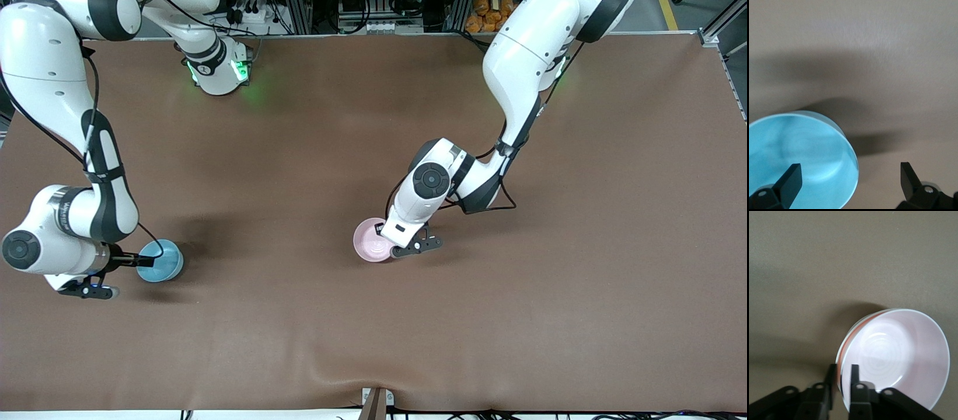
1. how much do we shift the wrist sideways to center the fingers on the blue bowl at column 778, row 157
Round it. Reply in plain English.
The left/right displacement of the blue bowl at column 778, row 157 relative to the tool tip is 9 cm to the left.
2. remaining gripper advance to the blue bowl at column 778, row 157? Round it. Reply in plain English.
In the pointing direction, the distance still to close between the jaws and the blue bowl at column 778, row 157 is 3 cm.
